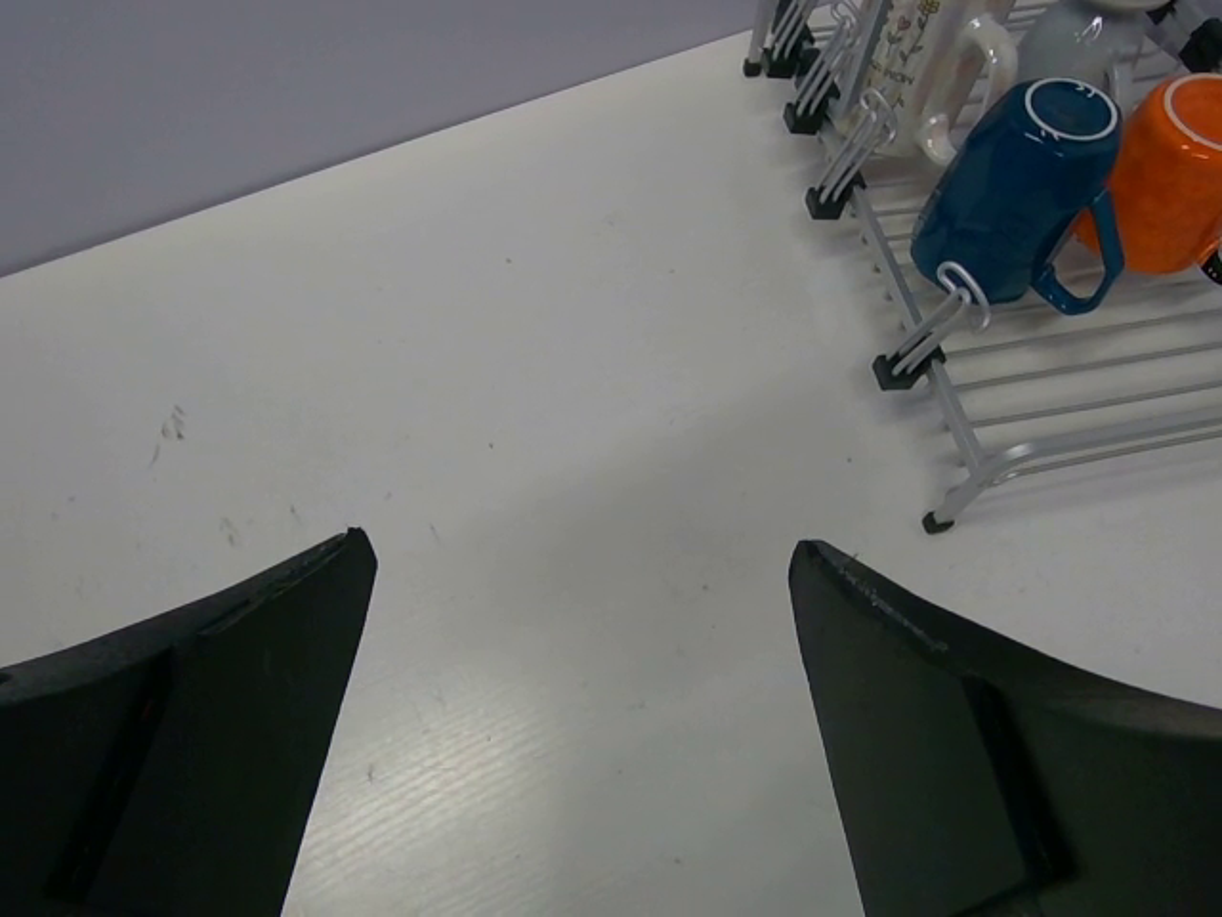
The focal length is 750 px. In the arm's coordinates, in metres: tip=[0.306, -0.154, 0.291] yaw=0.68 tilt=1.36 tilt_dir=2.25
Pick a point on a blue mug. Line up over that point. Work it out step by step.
Blue mug: at (1033, 167)
Spot straight below the gripper: (587, 740)
Offset right in the picture: about 0.227 m
Offset up in the picture: about 0.266 m
Picture right, in the arm's axes = (cos(yaw), sin(yaw)) = (cos(0.68), sin(0.68)) = (0.778, 0.629)
Picture up, in the arm's axes = (-sin(yaw), cos(yaw)) = (-0.629, 0.778)
Move = offset right * picture right + offset up * picture up = 0.227 * (0.778, 0.629) + 0.266 * (-0.629, 0.778) = (0.009, 0.350) m
Target = tip + move = (0.306, -0.154) + (0.009, 0.350) = (0.315, 0.196) m
Length of the move = sqrt(0.009^2 + 0.350^2) = 0.350 m
Lined up before the move (within 0.02 m)? 0.350 >= 0.02, so no
